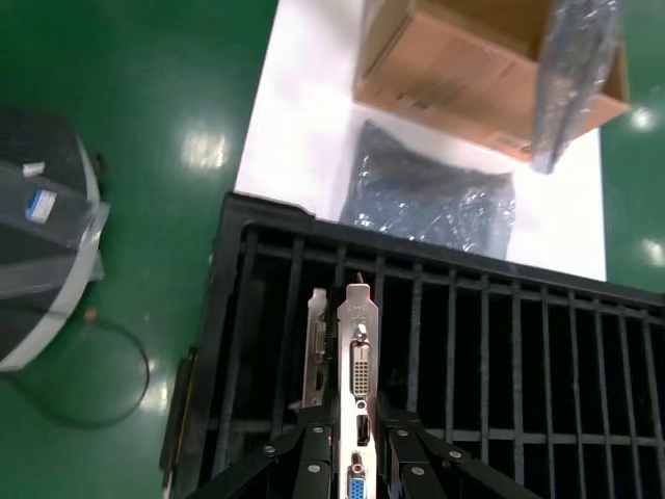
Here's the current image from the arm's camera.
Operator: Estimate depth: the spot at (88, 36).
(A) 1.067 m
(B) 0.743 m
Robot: A
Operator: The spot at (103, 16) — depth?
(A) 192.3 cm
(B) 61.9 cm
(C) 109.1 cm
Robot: C
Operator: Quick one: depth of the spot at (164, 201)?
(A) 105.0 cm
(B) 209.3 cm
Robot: A
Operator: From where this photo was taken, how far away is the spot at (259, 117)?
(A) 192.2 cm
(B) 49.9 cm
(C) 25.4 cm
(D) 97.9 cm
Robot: B
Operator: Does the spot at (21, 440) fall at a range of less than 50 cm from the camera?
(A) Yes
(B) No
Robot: B
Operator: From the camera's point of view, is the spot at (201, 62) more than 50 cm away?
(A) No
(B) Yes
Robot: B
